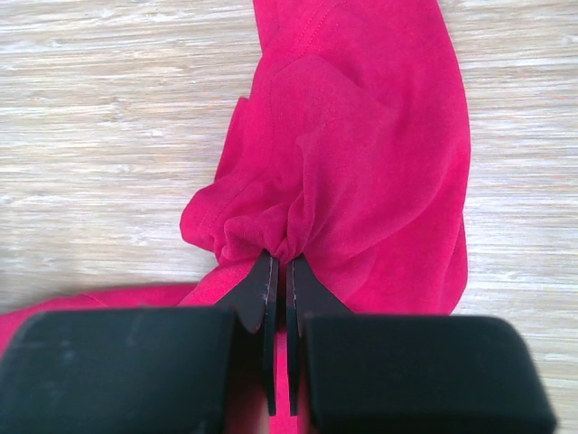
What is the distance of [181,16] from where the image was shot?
0.221 meters

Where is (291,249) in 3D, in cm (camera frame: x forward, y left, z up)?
(13.7, 0.0, -1.3)

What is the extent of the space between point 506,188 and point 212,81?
0.192 meters

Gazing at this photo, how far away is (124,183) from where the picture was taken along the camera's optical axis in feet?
0.800

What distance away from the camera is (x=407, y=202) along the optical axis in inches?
7.45

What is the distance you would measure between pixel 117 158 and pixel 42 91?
2.78 inches

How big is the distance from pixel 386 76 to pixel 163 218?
16.9cm

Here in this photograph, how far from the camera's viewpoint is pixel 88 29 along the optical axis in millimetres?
231

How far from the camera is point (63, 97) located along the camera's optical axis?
24.1cm

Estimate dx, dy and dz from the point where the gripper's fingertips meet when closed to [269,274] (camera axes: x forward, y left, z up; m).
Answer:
(-0.039, 0.004, 0.000)

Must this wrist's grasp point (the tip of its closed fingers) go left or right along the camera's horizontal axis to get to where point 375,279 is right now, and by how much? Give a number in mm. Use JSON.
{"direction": "right", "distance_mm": 50}

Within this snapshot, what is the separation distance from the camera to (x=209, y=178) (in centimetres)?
23.4

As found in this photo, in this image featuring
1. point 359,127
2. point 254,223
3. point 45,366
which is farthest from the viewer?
point 359,127

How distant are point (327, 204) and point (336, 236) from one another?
17 mm

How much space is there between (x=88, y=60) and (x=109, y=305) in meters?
0.168

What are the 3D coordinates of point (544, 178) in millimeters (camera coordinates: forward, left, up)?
(205, -149, 22)

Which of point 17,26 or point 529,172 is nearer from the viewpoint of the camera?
point 529,172

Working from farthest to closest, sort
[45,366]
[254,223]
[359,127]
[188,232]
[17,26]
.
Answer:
[17,26]
[188,232]
[359,127]
[254,223]
[45,366]

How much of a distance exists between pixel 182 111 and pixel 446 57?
16.2 cm

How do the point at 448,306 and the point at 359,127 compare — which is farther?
the point at 448,306

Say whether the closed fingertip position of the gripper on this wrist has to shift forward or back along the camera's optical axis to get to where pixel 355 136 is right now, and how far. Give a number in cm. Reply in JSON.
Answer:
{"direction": "forward", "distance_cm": 3.4}

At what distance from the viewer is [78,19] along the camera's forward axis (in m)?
0.231

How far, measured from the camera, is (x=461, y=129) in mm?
194

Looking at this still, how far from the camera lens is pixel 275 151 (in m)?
0.208

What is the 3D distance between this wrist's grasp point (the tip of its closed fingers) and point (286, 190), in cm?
5.8

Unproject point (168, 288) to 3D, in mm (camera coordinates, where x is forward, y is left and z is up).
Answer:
(248, 86, -51)

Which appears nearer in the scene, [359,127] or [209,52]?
[359,127]
